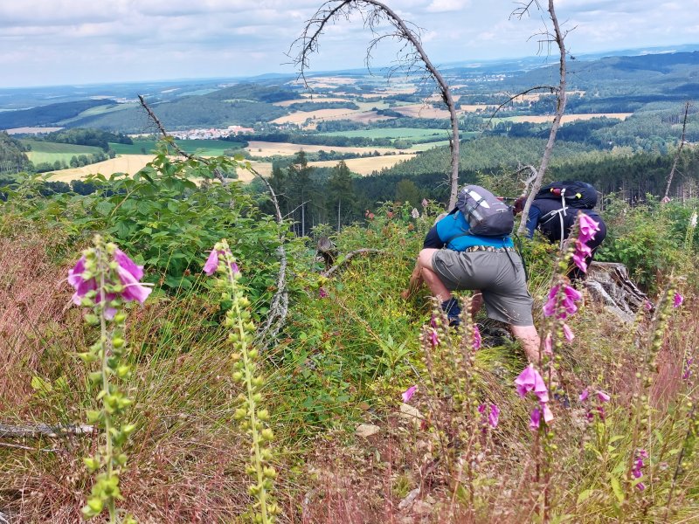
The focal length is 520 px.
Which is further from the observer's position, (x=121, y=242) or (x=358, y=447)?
(x=121, y=242)

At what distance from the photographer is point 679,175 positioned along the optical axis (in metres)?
51.9

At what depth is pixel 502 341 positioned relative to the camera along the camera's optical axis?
17.5 feet

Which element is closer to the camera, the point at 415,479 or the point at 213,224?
the point at 415,479

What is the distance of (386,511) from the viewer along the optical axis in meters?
2.32

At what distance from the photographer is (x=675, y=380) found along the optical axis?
140 inches

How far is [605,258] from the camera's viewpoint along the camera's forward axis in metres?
8.58

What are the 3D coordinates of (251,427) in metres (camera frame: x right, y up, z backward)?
(-0.30, -0.51, -1.62)

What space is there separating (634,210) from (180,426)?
9.95m

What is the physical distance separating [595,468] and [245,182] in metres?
4.81

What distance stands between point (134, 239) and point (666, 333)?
4557 mm

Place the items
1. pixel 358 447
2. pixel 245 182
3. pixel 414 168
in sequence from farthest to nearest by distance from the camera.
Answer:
pixel 414 168 > pixel 245 182 > pixel 358 447

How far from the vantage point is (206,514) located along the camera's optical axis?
8.87ft

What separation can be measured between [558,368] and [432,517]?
88cm

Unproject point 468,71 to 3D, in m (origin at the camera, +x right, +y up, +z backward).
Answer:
(15.02, 24.05, -66.06)

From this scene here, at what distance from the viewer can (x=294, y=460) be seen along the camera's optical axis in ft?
11.0

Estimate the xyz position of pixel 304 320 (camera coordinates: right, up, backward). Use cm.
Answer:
(-38, -50, -448)

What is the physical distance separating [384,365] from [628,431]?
6.74ft

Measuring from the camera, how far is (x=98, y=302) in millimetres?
1387

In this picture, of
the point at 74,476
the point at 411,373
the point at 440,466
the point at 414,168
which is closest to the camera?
the point at 74,476

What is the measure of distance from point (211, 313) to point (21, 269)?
1.67 m

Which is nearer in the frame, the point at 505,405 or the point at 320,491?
the point at 320,491

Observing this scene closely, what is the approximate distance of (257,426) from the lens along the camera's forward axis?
1.55 meters
